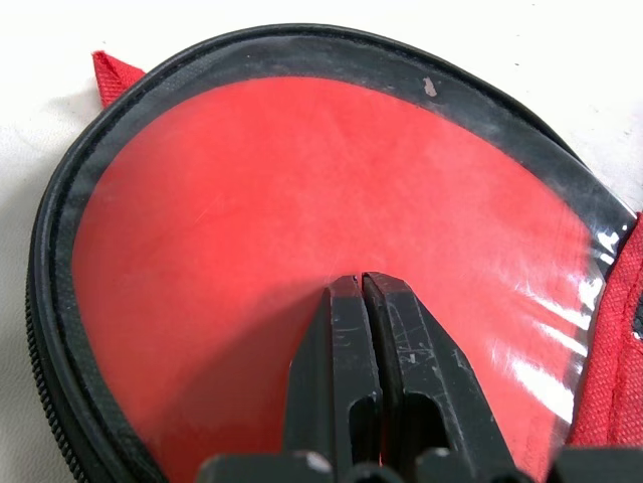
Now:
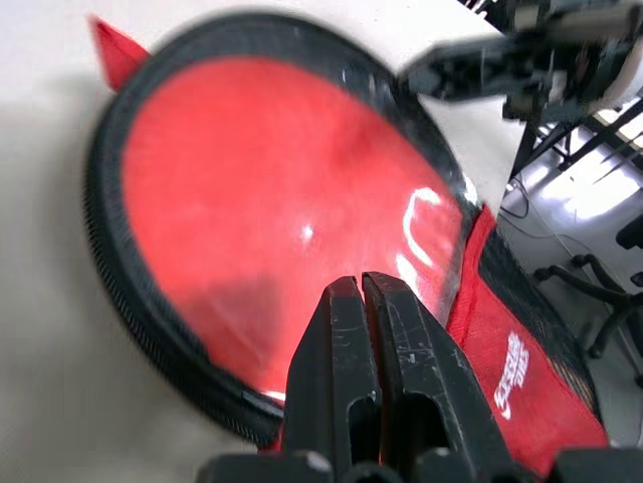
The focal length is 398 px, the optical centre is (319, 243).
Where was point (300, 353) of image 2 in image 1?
on the gripper
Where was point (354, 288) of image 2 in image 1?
on the gripper
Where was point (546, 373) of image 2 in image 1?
out of view
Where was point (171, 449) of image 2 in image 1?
out of view
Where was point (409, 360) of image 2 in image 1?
on the gripper
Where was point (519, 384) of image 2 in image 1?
out of view
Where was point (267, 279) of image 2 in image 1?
hidden
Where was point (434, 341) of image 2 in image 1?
on the gripper
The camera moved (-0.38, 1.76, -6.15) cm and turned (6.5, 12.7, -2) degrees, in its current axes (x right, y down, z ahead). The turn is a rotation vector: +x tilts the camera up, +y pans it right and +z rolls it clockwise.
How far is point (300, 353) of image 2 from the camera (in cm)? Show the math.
Same point in image 1: it moves with the camera, so can't triangulate
Depth by eye ≈ 6.8 cm
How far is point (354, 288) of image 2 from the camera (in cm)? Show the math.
Same point in image 1: it moves with the camera, so can't triangulate
Depth by eye ≈ 8.5 cm
